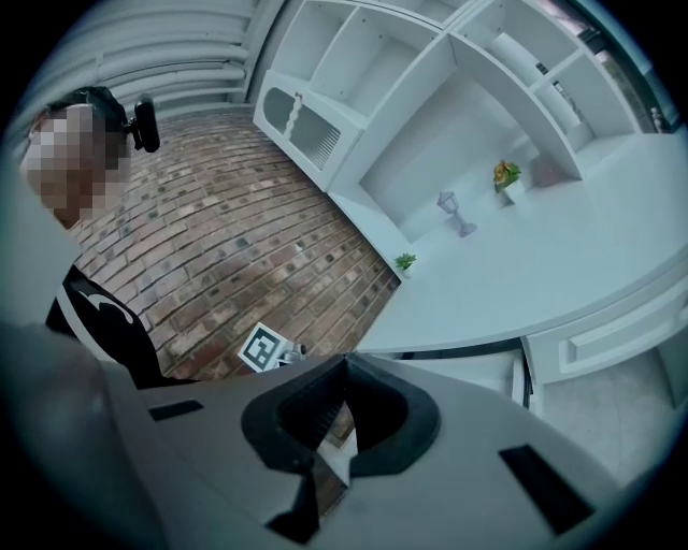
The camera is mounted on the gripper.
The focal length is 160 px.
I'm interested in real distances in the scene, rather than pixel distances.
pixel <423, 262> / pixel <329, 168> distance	56.1 centimeters.
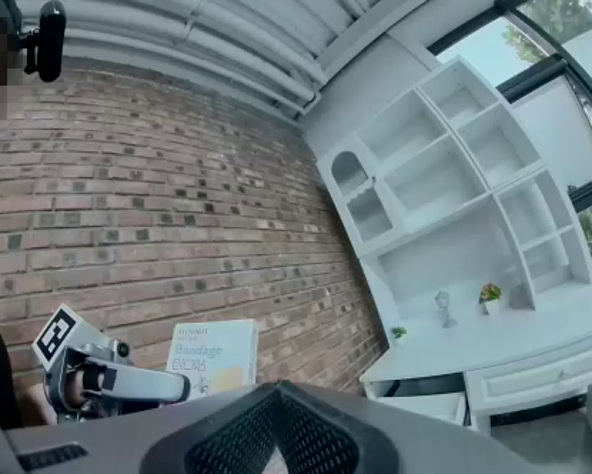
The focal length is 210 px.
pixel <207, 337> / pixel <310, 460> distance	14.2 centimeters.
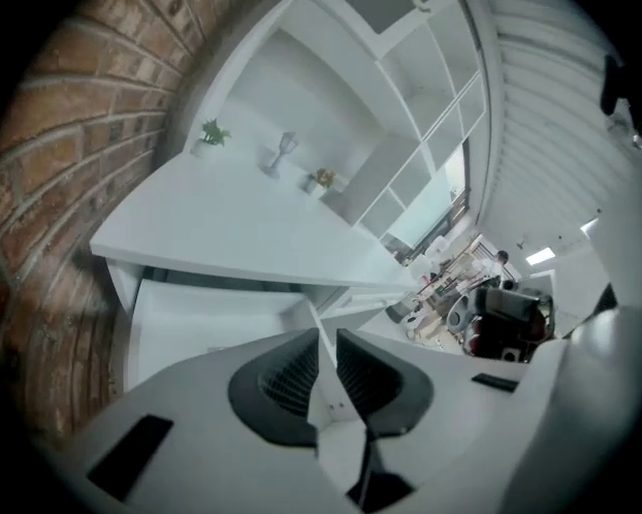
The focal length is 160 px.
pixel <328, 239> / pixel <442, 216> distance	343.8 centimeters.
